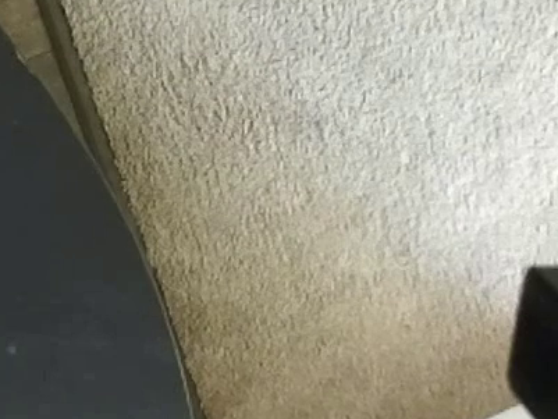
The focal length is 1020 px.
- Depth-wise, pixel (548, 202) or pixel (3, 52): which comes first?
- Pixel (3, 52) is closest.
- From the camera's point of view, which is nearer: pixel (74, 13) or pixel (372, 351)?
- Pixel (74, 13) is the nearer one.
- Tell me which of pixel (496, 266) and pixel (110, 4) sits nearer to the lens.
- Pixel (110, 4) is closer to the camera.
